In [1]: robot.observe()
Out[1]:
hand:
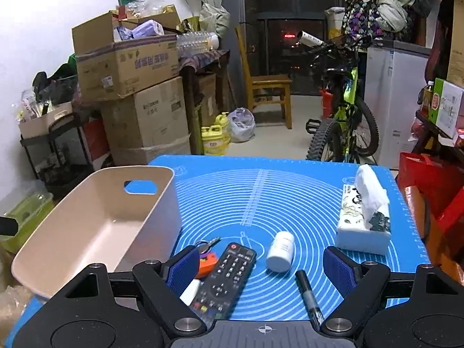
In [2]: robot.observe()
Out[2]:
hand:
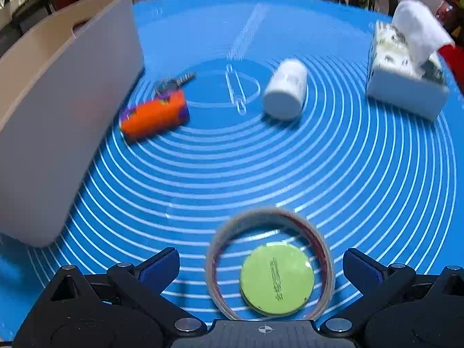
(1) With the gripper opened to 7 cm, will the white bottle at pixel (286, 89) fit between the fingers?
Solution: Yes.
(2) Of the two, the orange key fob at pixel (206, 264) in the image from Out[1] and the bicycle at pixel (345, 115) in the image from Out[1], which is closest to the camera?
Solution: Should be the orange key fob.
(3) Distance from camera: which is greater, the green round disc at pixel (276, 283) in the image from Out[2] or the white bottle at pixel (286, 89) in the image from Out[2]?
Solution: The white bottle.
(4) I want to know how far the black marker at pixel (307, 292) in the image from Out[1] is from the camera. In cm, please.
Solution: About 33.2 cm.
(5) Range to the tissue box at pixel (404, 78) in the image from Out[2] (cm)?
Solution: It's 21.8 cm away.
